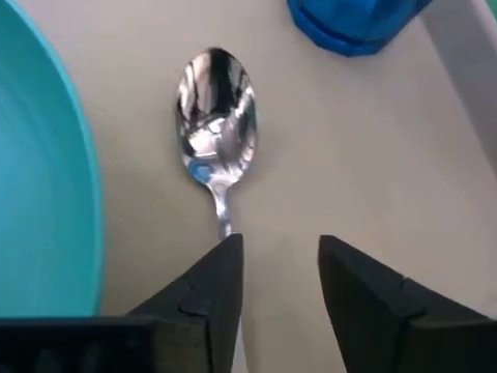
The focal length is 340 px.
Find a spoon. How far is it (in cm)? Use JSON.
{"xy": [215, 112], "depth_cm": 12.6}
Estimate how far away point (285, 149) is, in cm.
14.2
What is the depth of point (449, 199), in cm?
15.6
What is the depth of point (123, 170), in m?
0.124
